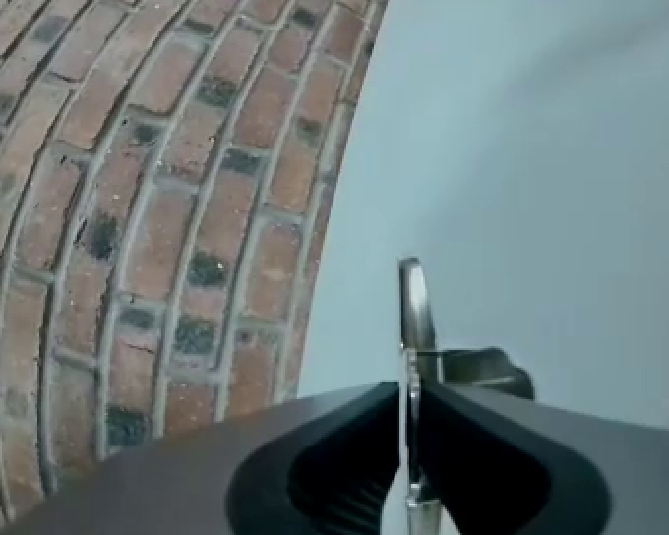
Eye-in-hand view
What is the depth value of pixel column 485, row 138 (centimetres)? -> 14.1 cm.
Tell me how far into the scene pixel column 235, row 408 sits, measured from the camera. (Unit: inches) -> 12.1 in.
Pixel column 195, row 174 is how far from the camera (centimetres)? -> 30.7 cm.
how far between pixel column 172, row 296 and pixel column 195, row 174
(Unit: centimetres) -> 12.6 cm.
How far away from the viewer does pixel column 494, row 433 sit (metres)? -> 0.063 m.
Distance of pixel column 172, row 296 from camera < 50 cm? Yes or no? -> Yes.
